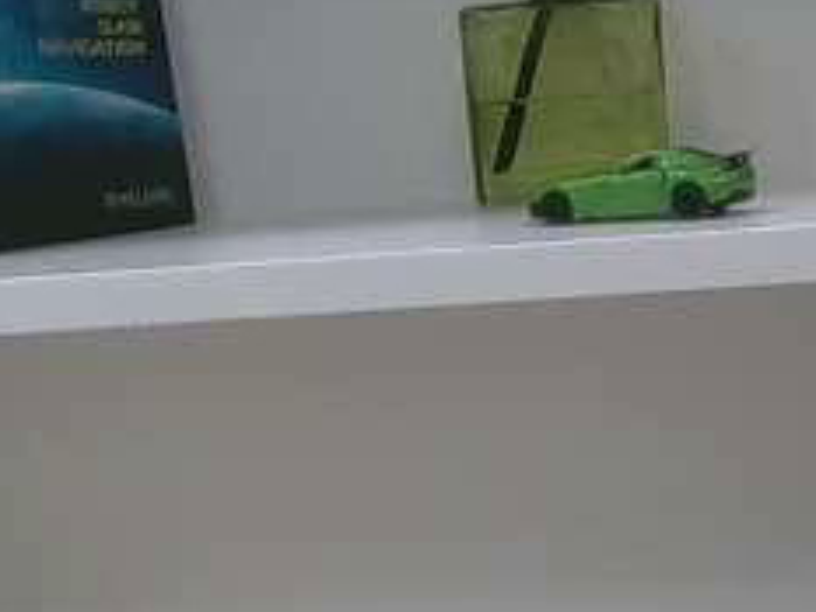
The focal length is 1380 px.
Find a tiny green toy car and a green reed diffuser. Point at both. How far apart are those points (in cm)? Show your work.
Tiny green toy car: at (660, 183), depth ≈ 47.4 cm
Green reed diffuser: at (569, 61), depth ≈ 61.3 cm
Difference across the image ≈ 8.4 cm
Depth difference = 61.3 - 47.4 = 13.9 cm
Distance = √(difference across the image² + depth difference²) = √(8.4² + 13.9²) = 16.2 cm
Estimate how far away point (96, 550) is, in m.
0.71
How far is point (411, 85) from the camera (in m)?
0.66
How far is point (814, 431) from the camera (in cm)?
68.0
